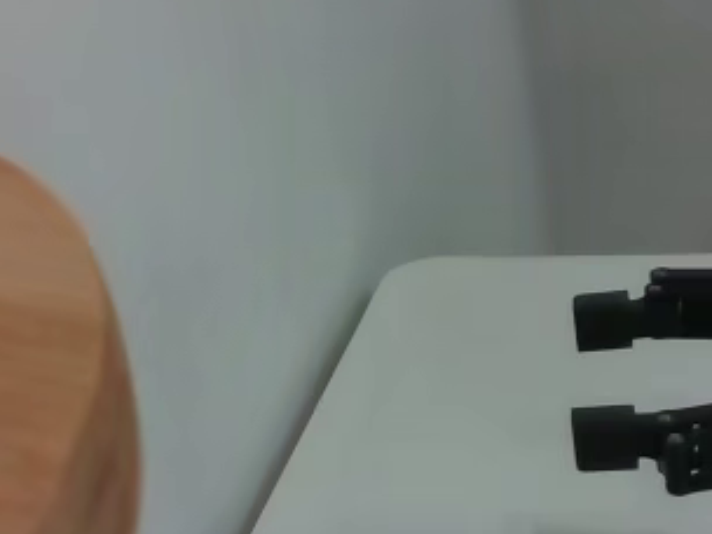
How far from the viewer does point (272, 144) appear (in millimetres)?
616

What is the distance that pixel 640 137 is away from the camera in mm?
1083

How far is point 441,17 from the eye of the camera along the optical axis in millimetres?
847

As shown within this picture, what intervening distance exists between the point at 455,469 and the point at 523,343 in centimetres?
9.9

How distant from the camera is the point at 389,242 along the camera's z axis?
0.782 metres

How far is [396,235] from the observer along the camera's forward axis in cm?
79.1

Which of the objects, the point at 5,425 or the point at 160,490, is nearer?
the point at 5,425

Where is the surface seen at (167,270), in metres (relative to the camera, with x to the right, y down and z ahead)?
(-0.069, 0.001, 0.525)

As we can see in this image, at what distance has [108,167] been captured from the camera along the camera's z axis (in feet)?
1.578

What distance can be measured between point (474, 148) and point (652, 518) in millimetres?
410

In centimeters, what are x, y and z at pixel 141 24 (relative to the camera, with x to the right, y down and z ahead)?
(-7.4, -8.4, 50.0)

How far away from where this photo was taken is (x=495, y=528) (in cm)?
56.5

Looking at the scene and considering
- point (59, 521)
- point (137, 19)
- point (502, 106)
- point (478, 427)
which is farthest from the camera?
point (502, 106)

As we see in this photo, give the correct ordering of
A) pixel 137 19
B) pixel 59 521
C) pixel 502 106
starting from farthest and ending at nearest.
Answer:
pixel 502 106 > pixel 137 19 > pixel 59 521

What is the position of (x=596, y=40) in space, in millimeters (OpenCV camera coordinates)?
(170, -160, 1041)

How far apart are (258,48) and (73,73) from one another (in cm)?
15.2

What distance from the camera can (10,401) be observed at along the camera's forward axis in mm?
117

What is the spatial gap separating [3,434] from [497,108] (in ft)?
2.873

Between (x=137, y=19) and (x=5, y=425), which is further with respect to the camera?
(x=137, y=19)

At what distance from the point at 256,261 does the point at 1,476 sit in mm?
498

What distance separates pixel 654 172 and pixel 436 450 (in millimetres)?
542

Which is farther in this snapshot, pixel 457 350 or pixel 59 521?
pixel 457 350

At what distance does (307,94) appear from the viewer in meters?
0.653
